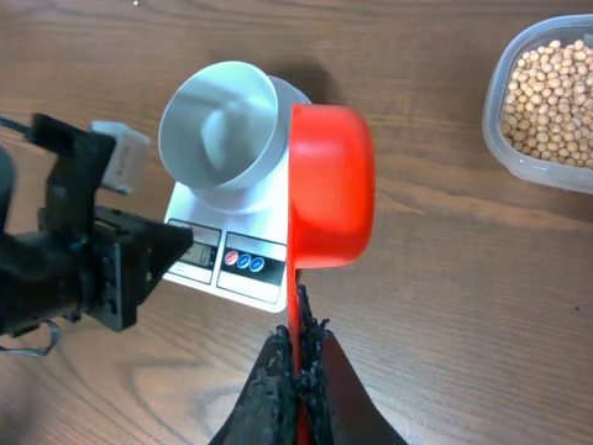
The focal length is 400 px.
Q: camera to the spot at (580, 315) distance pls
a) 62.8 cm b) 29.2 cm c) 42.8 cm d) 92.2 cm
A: b
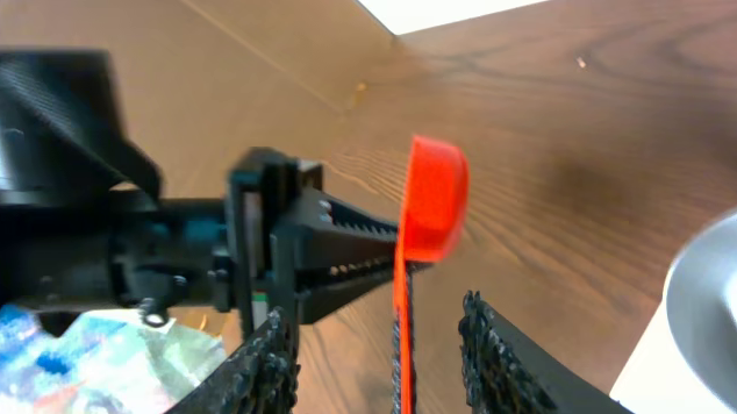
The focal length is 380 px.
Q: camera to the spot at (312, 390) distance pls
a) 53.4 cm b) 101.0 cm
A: a
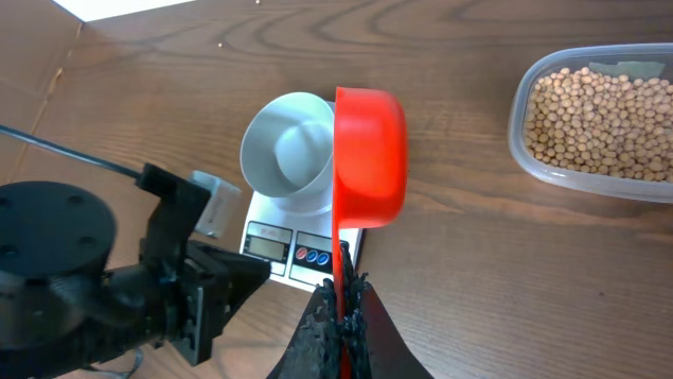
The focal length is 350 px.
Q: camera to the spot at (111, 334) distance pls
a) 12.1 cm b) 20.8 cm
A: b
